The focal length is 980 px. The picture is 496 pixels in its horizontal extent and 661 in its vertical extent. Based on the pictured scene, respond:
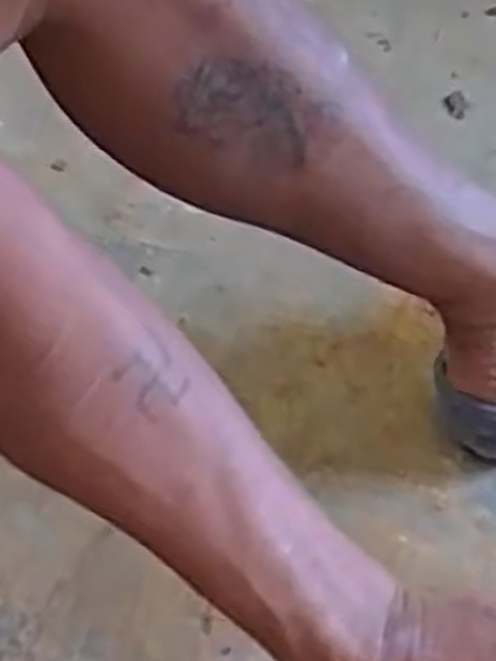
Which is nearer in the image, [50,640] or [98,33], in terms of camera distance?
[98,33]

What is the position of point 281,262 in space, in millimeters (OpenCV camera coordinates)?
(24, -49, 696)

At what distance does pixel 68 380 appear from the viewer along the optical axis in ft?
1.15

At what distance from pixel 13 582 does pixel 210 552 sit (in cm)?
21.2

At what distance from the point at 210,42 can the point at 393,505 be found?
0.31 m

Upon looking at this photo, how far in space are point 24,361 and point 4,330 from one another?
0.01 meters

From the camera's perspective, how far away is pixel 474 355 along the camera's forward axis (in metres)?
0.57

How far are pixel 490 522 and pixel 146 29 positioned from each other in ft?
1.15

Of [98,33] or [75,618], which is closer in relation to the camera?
[98,33]

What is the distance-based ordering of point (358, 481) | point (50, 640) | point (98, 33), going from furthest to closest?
point (358, 481)
point (50, 640)
point (98, 33)

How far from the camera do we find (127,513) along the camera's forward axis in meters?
0.38

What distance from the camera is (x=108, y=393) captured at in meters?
0.36

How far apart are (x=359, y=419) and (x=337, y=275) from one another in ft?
0.36

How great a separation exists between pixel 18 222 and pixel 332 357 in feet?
1.15

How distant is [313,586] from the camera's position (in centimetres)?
40.1

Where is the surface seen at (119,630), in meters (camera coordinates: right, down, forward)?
(-0.066, 0.153, 0.543)

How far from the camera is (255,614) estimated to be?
39.8 cm

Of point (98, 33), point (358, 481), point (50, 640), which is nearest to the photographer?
point (98, 33)

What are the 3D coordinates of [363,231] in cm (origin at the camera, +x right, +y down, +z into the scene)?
(6.0, -5.2, 50.8)

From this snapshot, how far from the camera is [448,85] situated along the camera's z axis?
83.5cm

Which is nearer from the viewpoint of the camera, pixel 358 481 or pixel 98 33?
pixel 98 33

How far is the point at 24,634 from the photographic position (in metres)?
0.55

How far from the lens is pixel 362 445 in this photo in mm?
619
